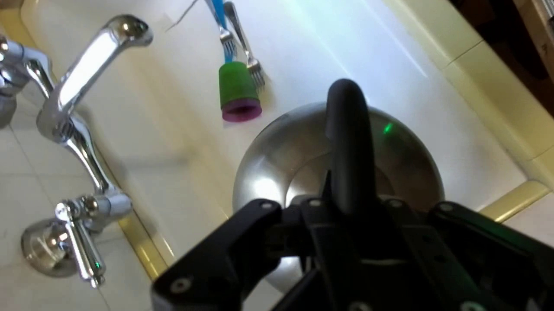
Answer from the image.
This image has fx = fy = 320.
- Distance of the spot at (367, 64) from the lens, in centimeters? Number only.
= 56.0
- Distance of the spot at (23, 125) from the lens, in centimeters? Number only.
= 44.0
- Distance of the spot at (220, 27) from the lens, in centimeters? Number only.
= 66.7
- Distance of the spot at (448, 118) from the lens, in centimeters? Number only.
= 46.0
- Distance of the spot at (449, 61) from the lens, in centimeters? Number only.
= 41.9
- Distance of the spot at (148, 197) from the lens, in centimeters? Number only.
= 52.3
